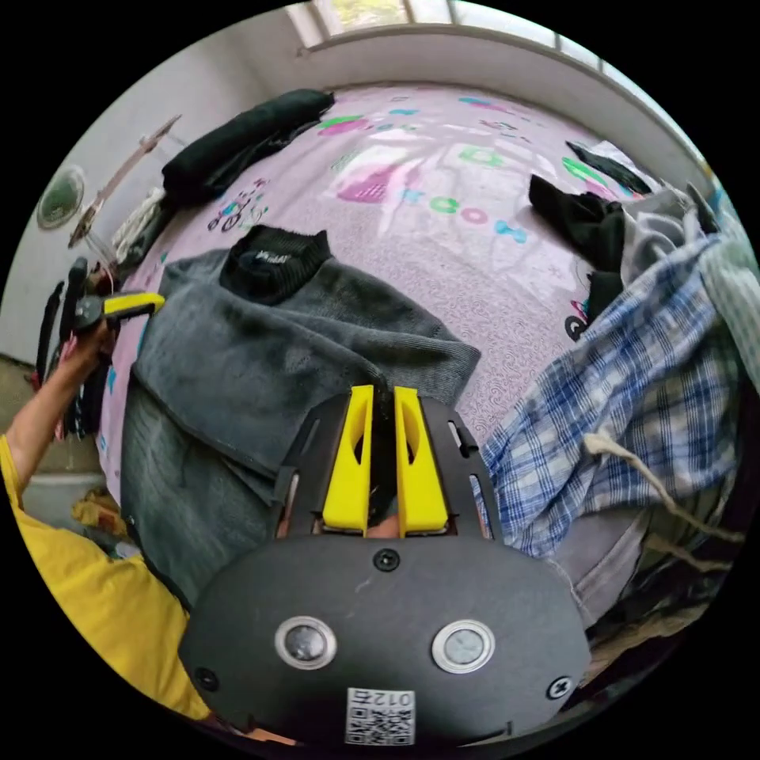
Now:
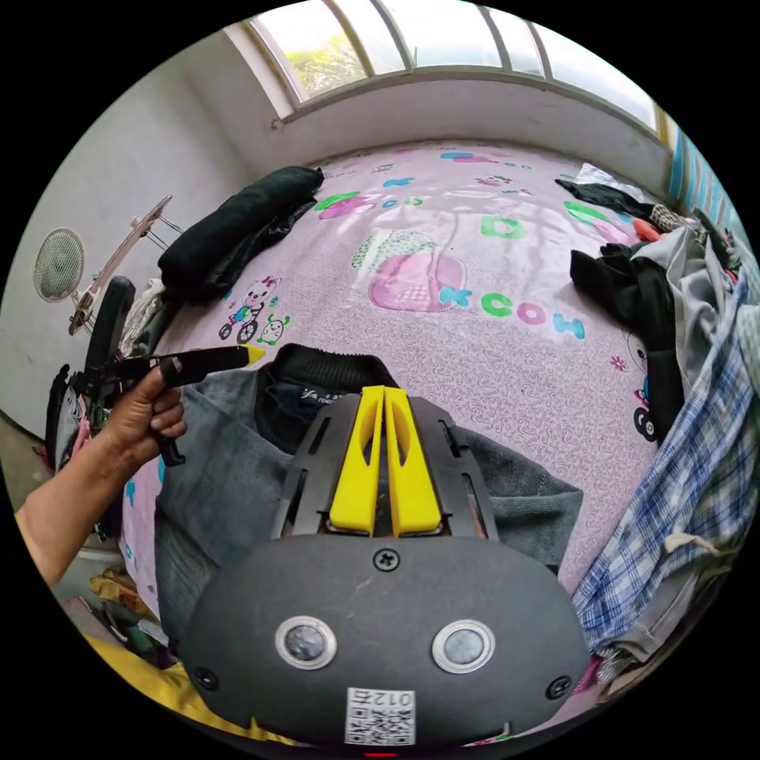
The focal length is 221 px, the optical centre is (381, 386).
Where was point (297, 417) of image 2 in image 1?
[249, 271]
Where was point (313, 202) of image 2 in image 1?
[318, 121]
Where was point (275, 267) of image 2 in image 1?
[267, 171]
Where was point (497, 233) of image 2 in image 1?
[473, 160]
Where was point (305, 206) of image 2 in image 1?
[308, 124]
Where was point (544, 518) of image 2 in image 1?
[429, 359]
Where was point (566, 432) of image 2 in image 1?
[478, 305]
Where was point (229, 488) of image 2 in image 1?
[188, 331]
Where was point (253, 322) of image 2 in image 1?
[238, 214]
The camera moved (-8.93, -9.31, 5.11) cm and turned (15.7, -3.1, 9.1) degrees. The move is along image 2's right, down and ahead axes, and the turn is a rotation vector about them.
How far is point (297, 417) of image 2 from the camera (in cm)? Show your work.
In image 1: (249, 271)
Lens distortion: too large to triangulate
Estimated depth ≈ 25.2 cm
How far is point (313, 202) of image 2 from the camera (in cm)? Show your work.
In image 1: (318, 121)
Lens distortion: too large to triangulate
Estimated depth ≈ 59.6 cm
